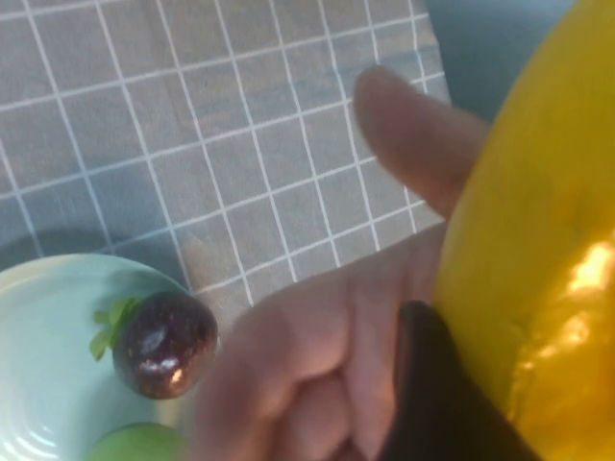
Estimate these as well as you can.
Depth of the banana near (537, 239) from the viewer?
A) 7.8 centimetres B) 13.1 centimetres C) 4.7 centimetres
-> A)
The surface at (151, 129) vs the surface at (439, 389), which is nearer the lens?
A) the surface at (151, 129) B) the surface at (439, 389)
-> B)
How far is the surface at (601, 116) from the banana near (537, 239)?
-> 1.7 centimetres
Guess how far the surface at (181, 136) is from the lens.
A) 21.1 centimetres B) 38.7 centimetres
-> B)
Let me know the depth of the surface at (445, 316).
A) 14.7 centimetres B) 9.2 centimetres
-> B)
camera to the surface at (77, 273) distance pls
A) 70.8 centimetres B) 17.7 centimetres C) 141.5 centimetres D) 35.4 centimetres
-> D)
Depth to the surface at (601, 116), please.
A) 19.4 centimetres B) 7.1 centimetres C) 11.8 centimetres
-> B)
